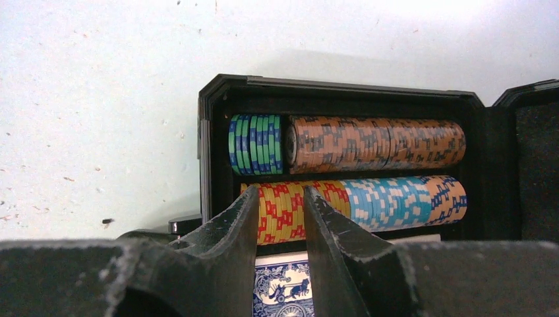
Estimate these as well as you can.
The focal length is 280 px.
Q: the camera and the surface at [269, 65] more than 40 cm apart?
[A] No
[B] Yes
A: [A] No
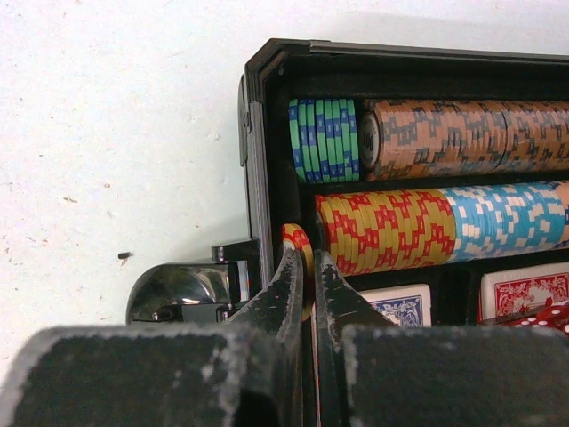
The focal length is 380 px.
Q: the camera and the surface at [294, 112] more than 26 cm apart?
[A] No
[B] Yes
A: [A] No
